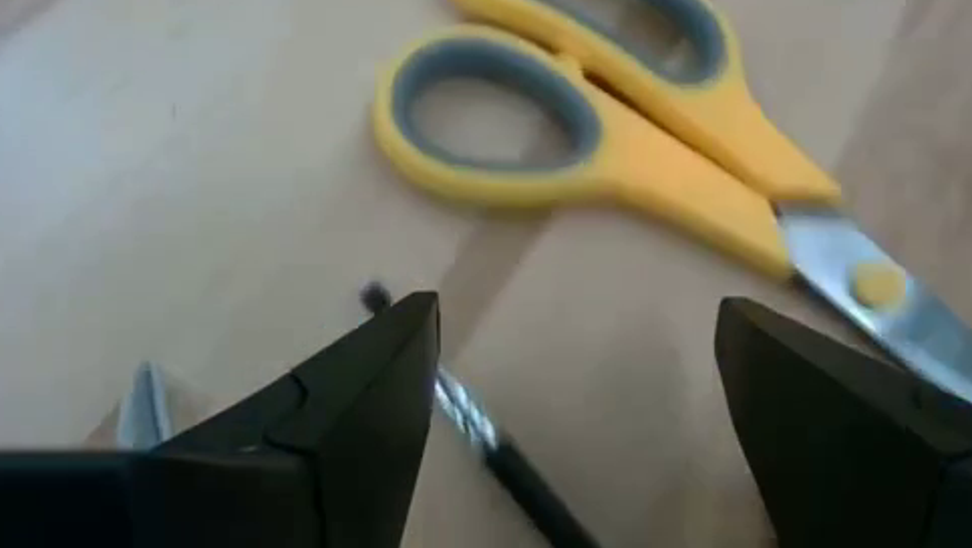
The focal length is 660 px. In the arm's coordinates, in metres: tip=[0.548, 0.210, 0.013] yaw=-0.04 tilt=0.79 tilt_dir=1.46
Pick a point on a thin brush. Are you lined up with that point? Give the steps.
Thin brush: pixel (518, 474)
Where the gripper would land, going straight down: (567, 345)
Gap right in the image ≈ -0.009 m
Gap up in the image ≈ -0.023 m
Image right, in the arm's axes = (cos(yaw), sin(yaw)) = (cos(-0.04), sin(-0.04)) = (0.999, -0.040)
Image up, in the arm's axes = (-sin(yaw), cos(yaw)) = (0.040, 0.999)
Move = gap right × image right + gap up × image up = -0.009 × (0.999, -0.040) + (-0.023) × (0.040, 0.999) = (-0.010, -0.023) m
Target = tip + move = (0.548, 0.210) + (-0.010, -0.023) = (0.538, 0.187) m
Distance to move = √((-0.010)² + (-0.023)²) = 0.025 m
Lined up (within 0.02 m)? 0.025 ≥ 0.02, so no
